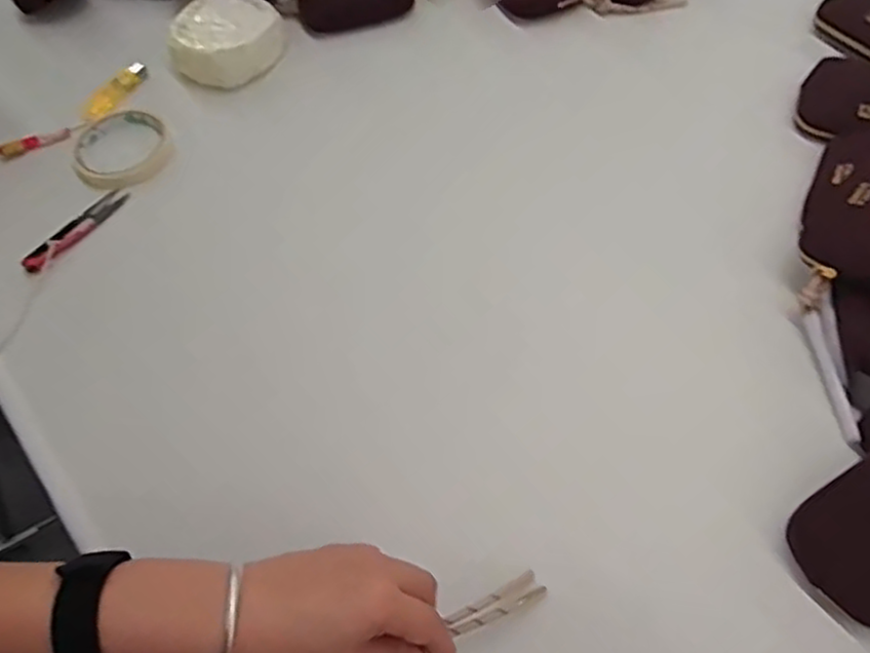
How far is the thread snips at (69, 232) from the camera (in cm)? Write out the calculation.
Edge pixels: (24, 270), (126, 191)
Actual size ~ 11.2 cm
Size in the image = sqrt((126 - 24)**2 + (270 - 191)**2) = 129 px
Focal length ~ 690 px
Distance from the camera = focal length * actual size / size in the image = 690 * 11.2 / 129 = 59.9 cm
